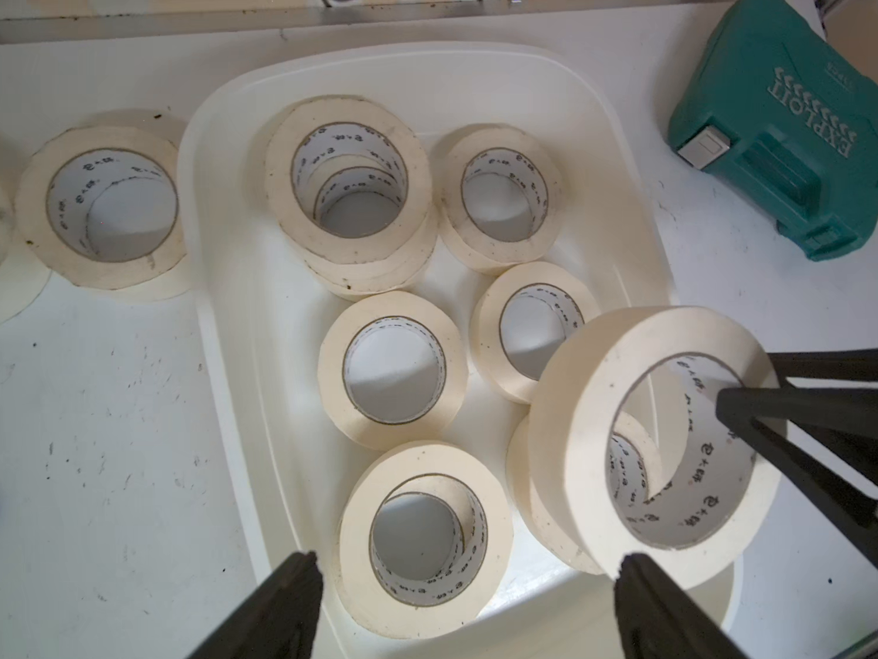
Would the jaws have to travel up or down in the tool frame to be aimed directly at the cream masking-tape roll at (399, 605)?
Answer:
Down.
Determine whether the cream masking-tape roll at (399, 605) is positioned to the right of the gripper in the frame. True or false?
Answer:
False.
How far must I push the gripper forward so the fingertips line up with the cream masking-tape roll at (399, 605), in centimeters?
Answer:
9.5 cm.
